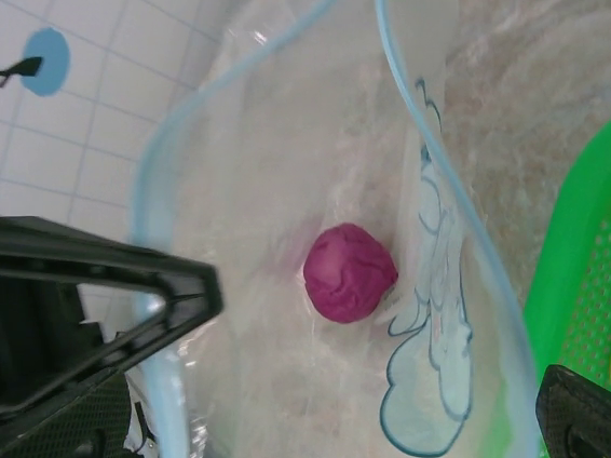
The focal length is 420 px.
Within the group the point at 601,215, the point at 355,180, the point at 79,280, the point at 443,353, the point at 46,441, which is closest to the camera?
the point at 46,441

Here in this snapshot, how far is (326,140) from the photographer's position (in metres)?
0.440

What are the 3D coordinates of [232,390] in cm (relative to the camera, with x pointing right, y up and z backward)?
(-8.1, -18.0, -47.1)

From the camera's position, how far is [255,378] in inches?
17.68

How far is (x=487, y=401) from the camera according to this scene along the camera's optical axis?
0.911 feet

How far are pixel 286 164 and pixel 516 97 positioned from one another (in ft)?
0.814

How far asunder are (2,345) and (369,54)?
392 millimetres

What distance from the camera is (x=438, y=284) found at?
0.314m

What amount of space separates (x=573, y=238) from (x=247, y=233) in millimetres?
370

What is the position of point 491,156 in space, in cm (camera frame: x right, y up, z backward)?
(14.0, 5.5, -31.2)

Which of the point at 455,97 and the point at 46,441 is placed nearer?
the point at 46,441

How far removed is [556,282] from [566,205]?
36 mm

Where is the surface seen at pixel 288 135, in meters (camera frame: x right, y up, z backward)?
(-0.019, 0.106, -0.484)

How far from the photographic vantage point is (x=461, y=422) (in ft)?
0.944

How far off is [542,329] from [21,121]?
2.018 feet

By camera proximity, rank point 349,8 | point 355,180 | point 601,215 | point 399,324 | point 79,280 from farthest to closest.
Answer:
point 349,8
point 355,180
point 399,324
point 601,215
point 79,280

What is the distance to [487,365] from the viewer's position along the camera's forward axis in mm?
280

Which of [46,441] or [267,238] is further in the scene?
[267,238]

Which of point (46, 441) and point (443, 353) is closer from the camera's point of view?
point (46, 441)

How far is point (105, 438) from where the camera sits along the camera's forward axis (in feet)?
0.285

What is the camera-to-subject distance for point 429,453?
11.88 inches

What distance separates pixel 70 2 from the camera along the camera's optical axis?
0.550 metres

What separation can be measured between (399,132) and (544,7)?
140 millimetres
